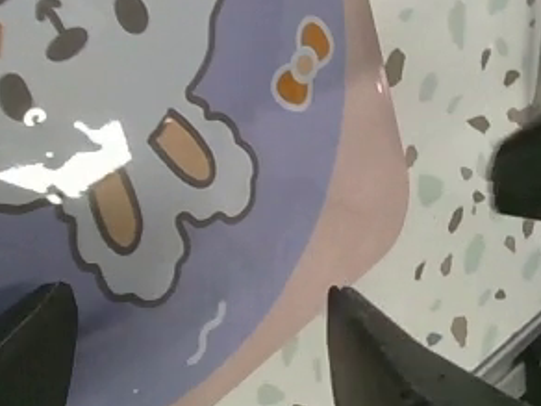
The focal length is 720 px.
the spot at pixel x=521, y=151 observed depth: 5.9 inches.
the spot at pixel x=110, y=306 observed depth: 6.3 inches.
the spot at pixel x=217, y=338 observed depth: 7.3 inches.
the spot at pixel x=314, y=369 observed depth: 12.3 inches.
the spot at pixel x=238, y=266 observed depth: 7.2 inches.
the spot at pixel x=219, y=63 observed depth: 6.6 inches.
